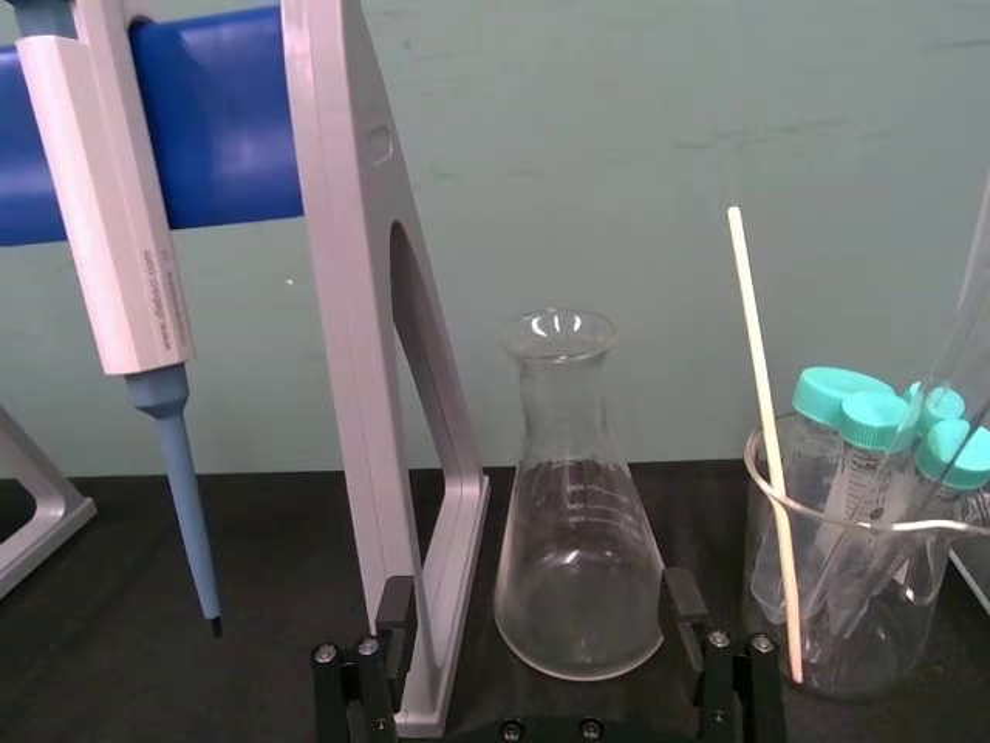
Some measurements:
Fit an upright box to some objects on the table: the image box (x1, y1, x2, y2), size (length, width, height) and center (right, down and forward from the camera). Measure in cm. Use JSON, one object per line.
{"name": "glass Erlenmeyer flask", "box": [495, 310, 662, 681], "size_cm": [6.1, 5.9, 14.7], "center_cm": [3.3, 6.0, 24.4]}

